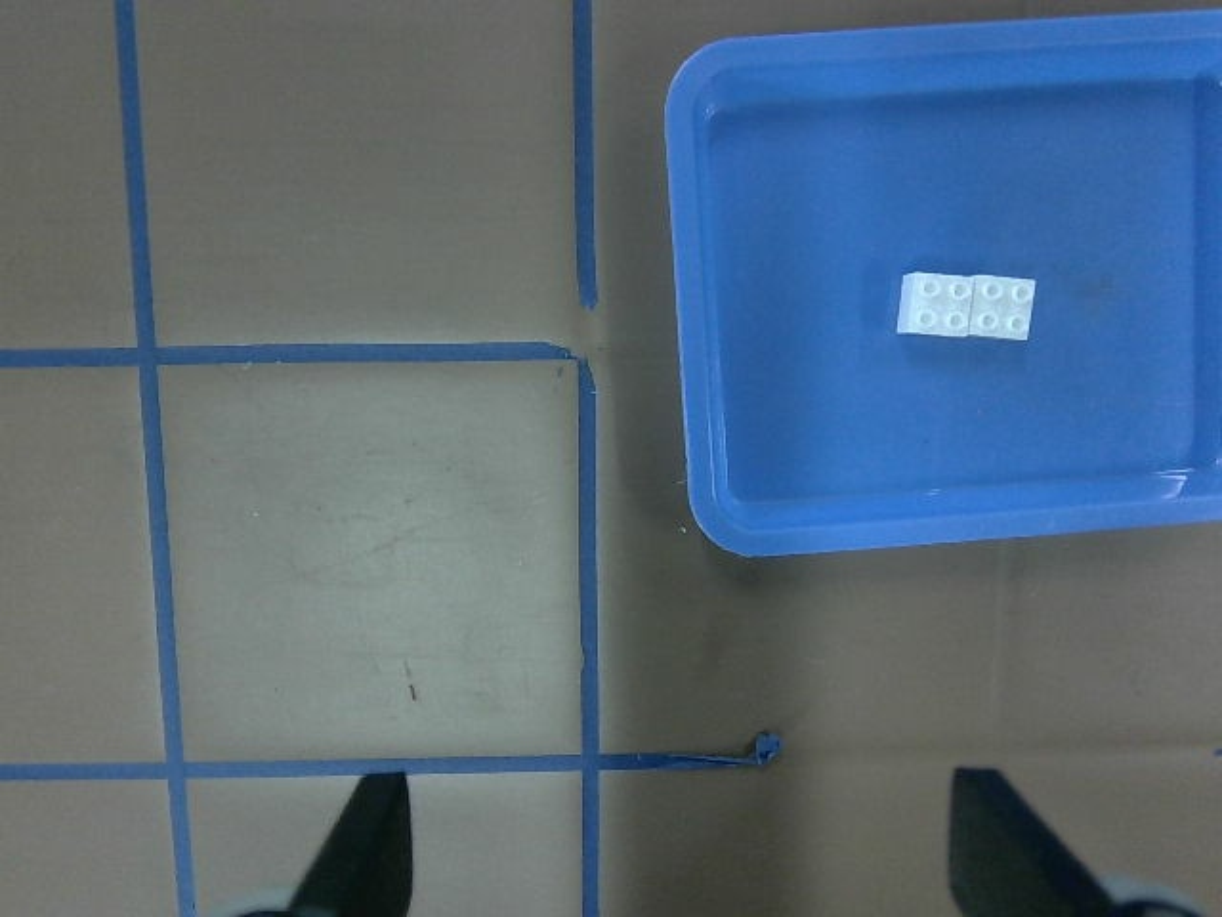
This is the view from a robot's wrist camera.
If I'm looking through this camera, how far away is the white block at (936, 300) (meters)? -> The white block at (936, 300) sits about 0.468 m away.
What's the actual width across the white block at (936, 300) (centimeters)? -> That'd be about 3.6 cm.
